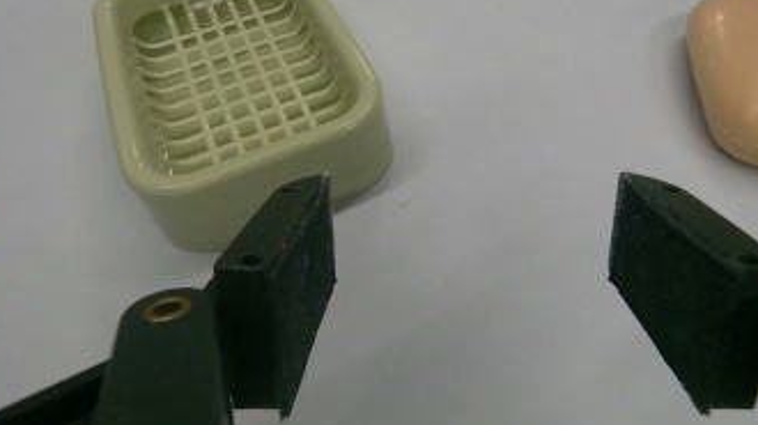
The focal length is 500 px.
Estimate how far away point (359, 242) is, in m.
0.168
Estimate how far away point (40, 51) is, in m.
0.231
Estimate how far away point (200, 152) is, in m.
0.175
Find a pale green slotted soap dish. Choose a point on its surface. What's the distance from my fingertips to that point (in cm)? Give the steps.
Where the fingertips would meet: pixel (463, 214), depth ≈ 11.4 cm
Pale green slotted soap dish: pixel (246, 102), depth ≈ 18.4 cm
Forward = object depth - fingertip depth = 18.4 - 11.4 = 7.0 cm
Right of the fingertips ≈ -7.4 cm
Down from the fingertips ≈ -3.7 cm
Straight-line distance = √(forward² + right² + down²) = √(7.0² + (-7.4)² + (-3.7)²) = 10.8 cm
